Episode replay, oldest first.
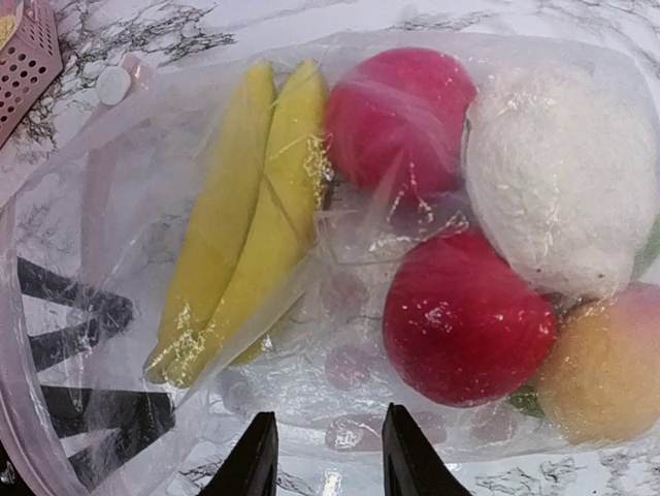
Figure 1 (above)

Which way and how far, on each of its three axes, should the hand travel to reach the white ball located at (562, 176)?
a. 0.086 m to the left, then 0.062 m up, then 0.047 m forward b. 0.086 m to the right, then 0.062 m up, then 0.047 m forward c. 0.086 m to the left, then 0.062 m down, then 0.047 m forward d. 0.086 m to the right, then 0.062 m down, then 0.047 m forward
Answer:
b.
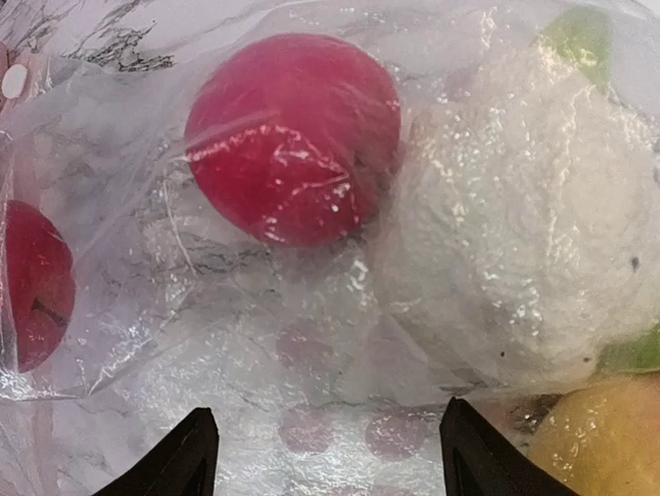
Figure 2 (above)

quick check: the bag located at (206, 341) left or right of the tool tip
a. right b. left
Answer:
b.
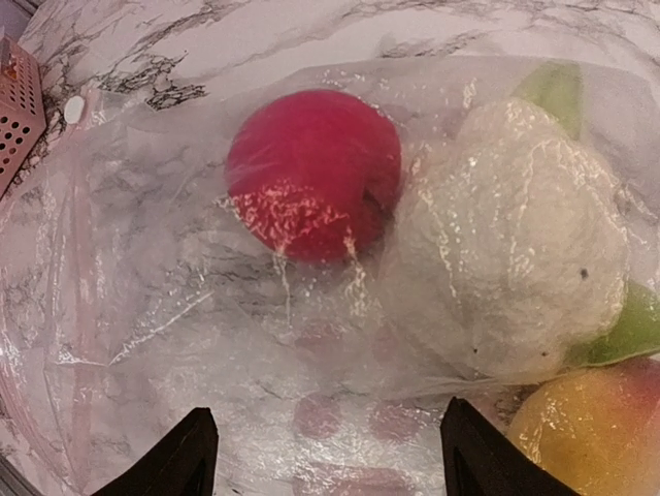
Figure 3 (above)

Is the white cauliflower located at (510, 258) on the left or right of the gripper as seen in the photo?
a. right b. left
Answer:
a.
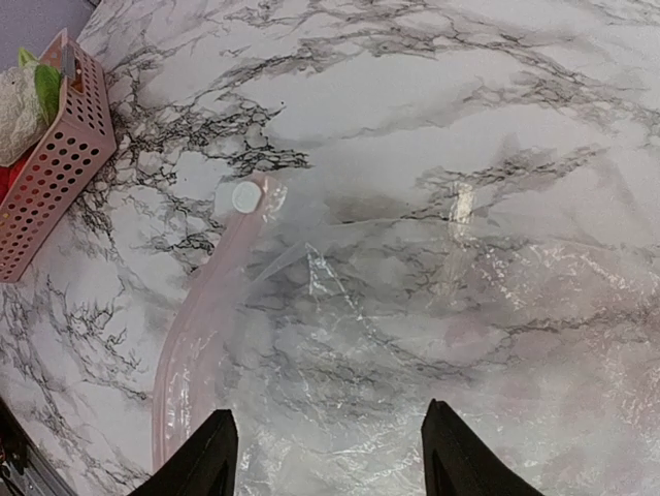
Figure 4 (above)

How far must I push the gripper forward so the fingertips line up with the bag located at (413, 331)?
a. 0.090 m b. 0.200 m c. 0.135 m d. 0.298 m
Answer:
a.
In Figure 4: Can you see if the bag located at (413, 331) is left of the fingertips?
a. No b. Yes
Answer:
a.
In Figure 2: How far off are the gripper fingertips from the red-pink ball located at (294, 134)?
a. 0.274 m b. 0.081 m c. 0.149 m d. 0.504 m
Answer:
b.
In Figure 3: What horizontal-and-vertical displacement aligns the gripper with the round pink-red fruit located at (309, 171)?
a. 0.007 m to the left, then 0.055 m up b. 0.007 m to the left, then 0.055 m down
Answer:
a.
